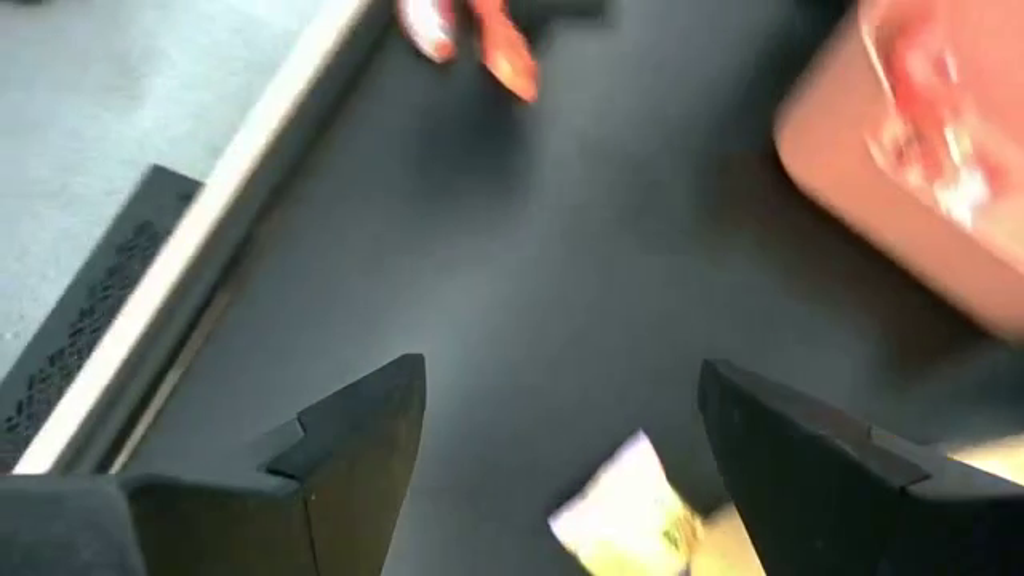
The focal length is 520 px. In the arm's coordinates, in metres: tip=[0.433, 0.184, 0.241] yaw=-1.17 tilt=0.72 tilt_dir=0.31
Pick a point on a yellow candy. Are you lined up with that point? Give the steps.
Yellow candy: at (629, 512)
Spot straight below the gripper: (507, 457)
Offset right in the picture: about 0.070 m
Offset up in the picture: about -0.032 m
Picture right, in the arm's axes = (cos(yaw), sin(yaw)) = (cos(-1.17), sin(-1.17)) = (0.390, -0.921)
Picture up, in the arm's axes = (-sin(yaw), cos(yaw)) = (0.921, 0.390)
Move = offset right * picture right + offset up * picture up = 0.070 * (0.390, -0.921) + (-0.032) * (0.921, 0.390) = (-0.002, -0.077) m
New position = tip + move = (0.433, 0.184) + (-0.002, -0.077) = (0.431, 0.107) m
Length of the move = sqrt((-0.002)^2 + (-0.077)^2) = 0.077 m
Lined up (within 0.02 m)? 0.077 >= 0.02, so no
